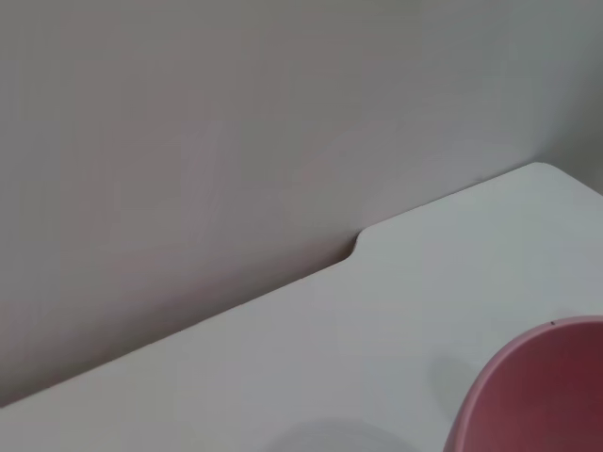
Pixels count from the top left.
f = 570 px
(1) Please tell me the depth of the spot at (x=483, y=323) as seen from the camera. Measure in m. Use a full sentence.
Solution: The distance between the lens and the spot at (x=483, y=323) is 0.478 m.
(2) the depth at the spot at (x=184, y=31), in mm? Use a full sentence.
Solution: The camera sees the spot at (x=184, y=31) at a depth of 284 mm.
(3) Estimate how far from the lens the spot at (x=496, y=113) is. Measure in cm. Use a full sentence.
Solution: The distance from the camera to the spot at (x=496, y=113) is 59.6 cm.
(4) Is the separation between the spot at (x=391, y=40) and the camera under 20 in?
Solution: yes
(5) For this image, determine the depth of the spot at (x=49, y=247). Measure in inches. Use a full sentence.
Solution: The z-distance from the camera to the spot at (x=49, y=247) is 12.2 in.
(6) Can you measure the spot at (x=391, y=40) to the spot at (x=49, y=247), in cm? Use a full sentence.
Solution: The estimated distance from the spot at (x=49, y=247) to the spot at (x=391, y=40) is 26.0 cm.
